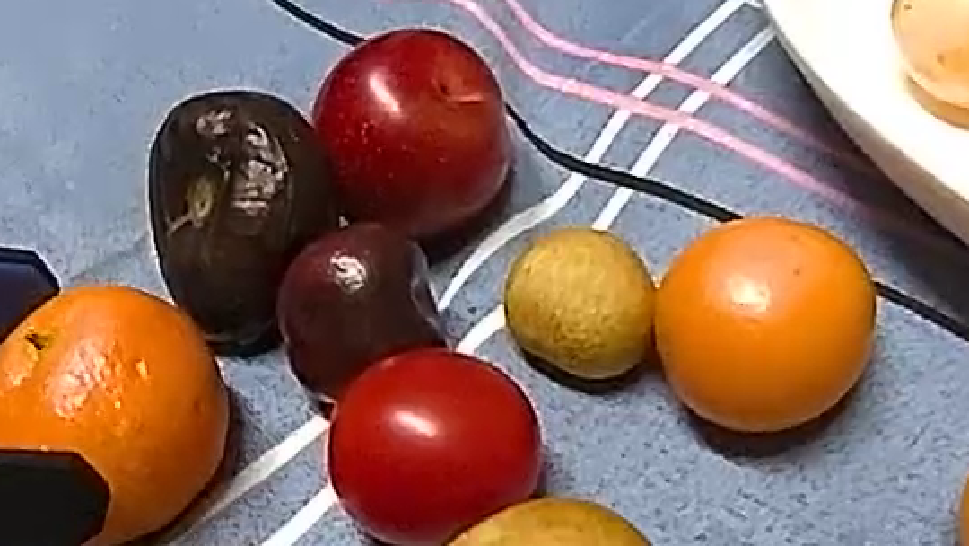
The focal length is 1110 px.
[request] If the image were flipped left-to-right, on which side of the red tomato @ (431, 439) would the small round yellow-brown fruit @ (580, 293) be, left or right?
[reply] left
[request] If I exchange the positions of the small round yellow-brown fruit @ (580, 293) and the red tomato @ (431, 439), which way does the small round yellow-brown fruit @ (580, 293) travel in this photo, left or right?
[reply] left
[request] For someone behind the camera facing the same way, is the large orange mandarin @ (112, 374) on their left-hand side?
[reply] yes
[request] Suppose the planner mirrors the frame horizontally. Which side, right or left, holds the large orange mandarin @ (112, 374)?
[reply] right
